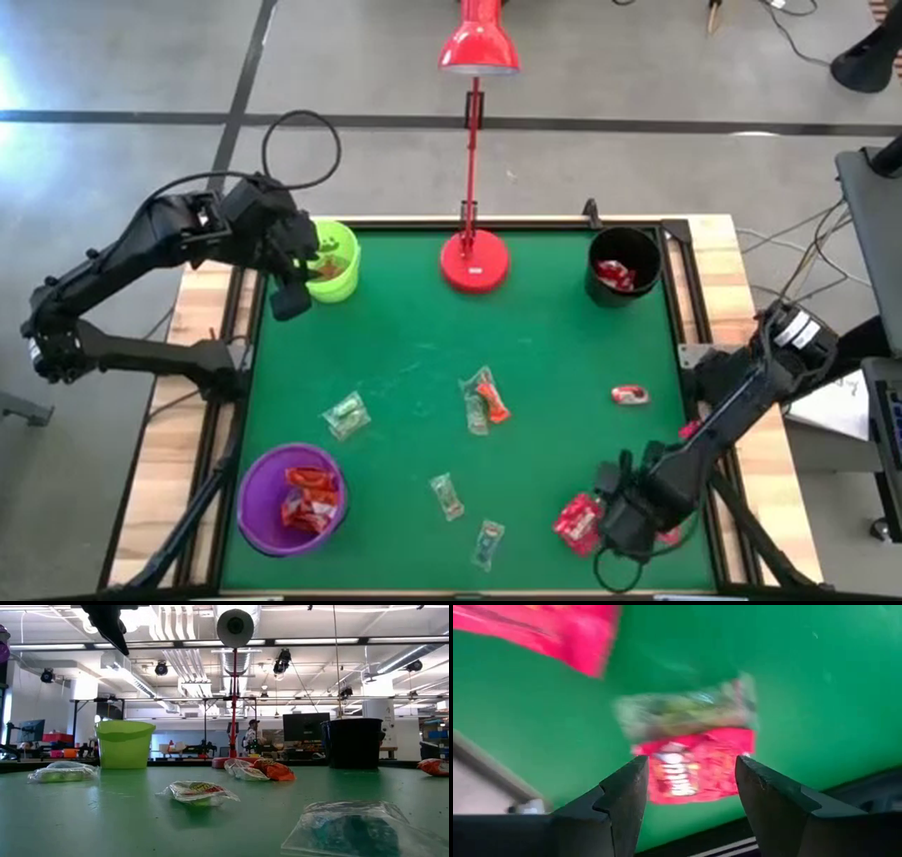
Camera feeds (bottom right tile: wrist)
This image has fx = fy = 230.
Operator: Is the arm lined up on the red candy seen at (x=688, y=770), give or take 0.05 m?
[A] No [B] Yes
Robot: [B] Yes
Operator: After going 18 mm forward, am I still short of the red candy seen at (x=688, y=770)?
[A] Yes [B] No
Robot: [A] Yes
